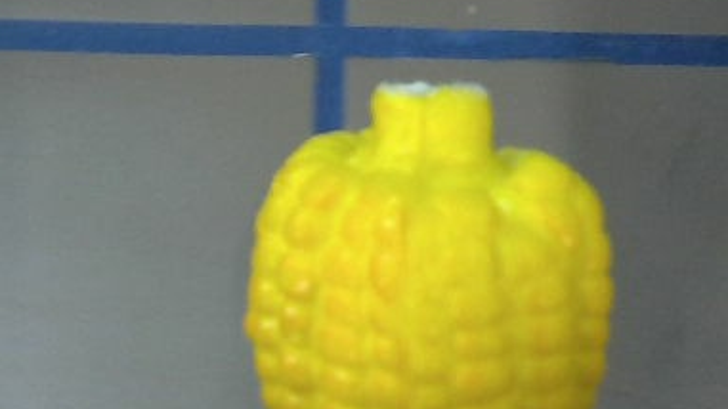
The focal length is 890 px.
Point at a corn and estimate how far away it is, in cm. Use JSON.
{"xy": [425, 322], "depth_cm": 10.7}
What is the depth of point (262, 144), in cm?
28.1
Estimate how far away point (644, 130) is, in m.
0.278
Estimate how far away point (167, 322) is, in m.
0.284
